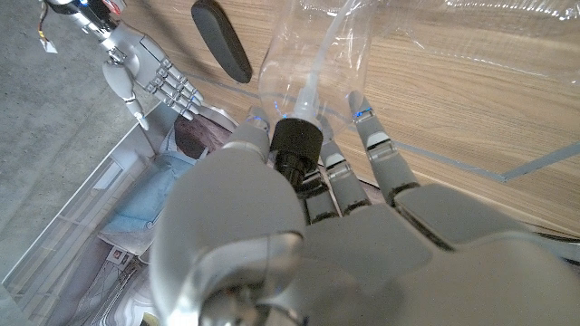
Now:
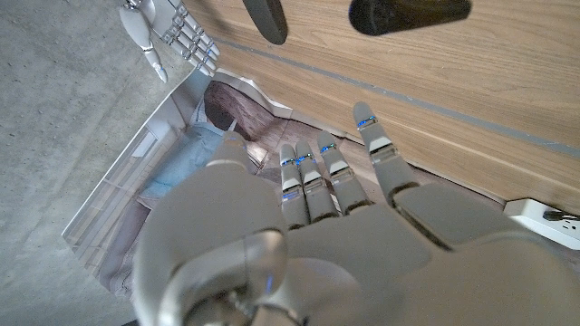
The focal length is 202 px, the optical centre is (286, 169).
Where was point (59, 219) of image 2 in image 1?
out of view
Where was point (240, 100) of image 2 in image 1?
[211, 129]
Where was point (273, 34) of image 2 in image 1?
[238, 75]
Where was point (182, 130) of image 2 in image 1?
[151, 159]
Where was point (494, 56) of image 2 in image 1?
[419, 102]
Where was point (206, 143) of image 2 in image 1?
[175, 172]
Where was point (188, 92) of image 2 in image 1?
[158, 121]
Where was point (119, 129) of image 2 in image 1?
[79, 160]
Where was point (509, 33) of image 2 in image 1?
[426, 87]
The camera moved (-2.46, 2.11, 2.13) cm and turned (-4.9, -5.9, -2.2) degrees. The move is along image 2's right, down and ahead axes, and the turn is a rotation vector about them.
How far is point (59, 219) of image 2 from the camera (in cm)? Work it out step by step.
Match in image 1: out of view, so can't triangulate
Depth by eye ≈ 83.0 cm
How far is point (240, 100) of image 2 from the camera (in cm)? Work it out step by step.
Match in image 1: (211, 129)
Lens distortion: small, but non-square pixels can throw off triangulation
Depth by eye ≈ 75.9 cm
